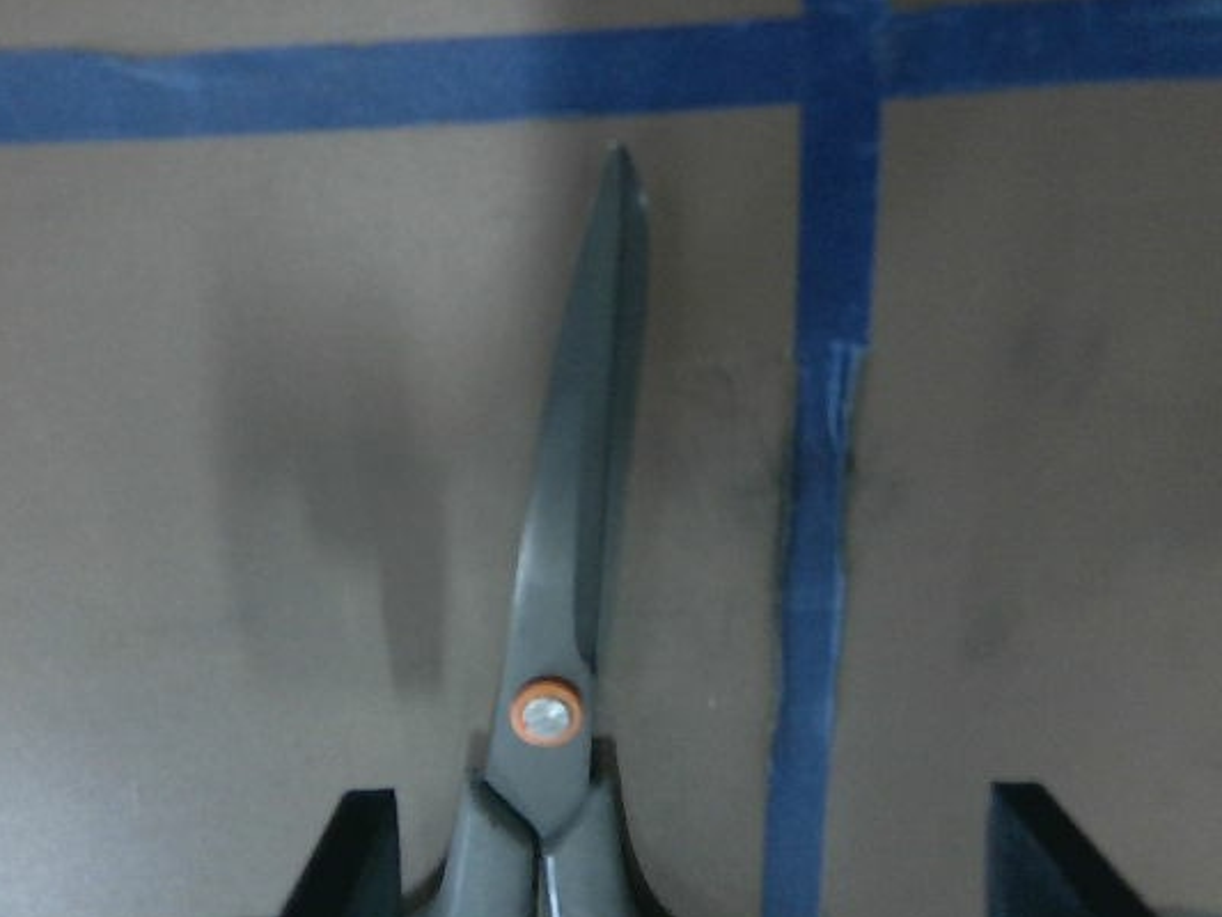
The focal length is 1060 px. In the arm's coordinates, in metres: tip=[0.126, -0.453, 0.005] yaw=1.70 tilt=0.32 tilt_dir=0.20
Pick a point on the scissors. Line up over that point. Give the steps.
Scissors: at (544, 899)
Where the gripper would land: (678, 756)
Error right in the image ≈ -0.022 m
Error up in the image ≈ -0.024 m
Image right, in the arm's axes = (cos(yaw), sin(yaw)) = (cos(1.70), sin(1.70)) = (-0.129, 0.992)
Image up, in the arm's axes = (-sin(yaw), cos(yaw)) = (-0.992, -0.129)
Move = error right × image right + error up × image up = -0.022 × (-0.129, 0.992) + (-0.024) × (-0.992, -0.129) = (0.027, -0.019) m
Target = tip + move = (0.126, -0.453) + (0.027, -0.019) = (0.153, -0.472) m
Length of the move = √(0.027² + (-0.019)²) = 0.033 m
Lined up already (within 0.02 m)? 0.033 ≥ 0.02, so no
